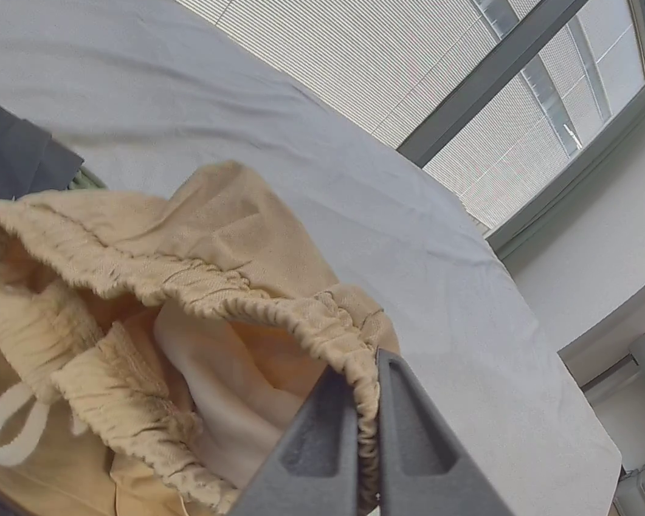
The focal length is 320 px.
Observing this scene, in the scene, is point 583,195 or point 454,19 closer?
point 454,19

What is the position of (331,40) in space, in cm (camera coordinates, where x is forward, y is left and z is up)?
(100.8, -1.5, 81.3)

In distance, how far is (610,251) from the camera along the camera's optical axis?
1466 millimetres

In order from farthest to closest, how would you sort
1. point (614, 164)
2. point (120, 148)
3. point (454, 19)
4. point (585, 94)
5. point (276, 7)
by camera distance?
point (614, 164) → point (585, 94) → point (454, 19) → point (276, 7) → point (120, 148)

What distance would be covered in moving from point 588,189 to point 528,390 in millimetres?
1735

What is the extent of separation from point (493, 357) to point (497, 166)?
4.470ft

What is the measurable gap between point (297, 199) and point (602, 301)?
6.534 feet

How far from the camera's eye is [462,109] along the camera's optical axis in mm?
1244

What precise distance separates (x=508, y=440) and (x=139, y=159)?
26.70 inches

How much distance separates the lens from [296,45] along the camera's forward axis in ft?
3.273

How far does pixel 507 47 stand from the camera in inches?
42.41

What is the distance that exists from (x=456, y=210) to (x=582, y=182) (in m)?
1.128

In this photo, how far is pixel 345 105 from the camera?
1250 millimetres

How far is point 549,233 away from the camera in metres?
1.774

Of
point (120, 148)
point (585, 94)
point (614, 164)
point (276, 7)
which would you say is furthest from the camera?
point (614, 164)

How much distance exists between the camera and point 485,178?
1.626 m

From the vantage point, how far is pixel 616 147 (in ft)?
4.686

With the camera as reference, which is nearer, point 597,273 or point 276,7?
point 276,7

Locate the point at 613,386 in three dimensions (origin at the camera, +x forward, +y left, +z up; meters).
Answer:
(1.706, -2.050, -1.069)

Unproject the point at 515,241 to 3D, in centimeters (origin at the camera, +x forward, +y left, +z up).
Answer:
(187.6, -128.2, 6.8)

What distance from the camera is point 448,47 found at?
1.103 meters

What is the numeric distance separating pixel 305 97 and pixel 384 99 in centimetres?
50.8

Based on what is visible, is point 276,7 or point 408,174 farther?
point 408,174
